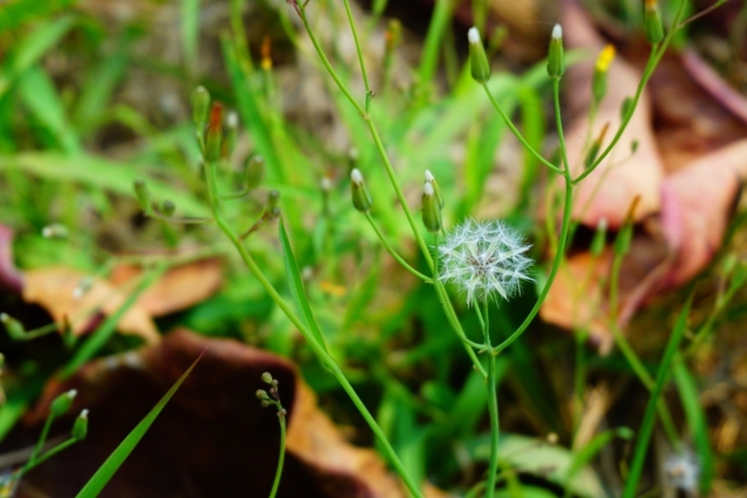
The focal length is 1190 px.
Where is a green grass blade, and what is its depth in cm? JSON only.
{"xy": [298, 287], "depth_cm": 18.4}
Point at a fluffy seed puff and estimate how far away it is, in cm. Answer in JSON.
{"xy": [483, 260], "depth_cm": 18.2}
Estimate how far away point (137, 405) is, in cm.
25.2
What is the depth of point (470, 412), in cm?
26.6
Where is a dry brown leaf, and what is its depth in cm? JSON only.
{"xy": [86, 304], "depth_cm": 27.1}
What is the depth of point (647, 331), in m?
0.286
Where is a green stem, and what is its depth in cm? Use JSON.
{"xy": [563, 229], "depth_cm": 17.2}
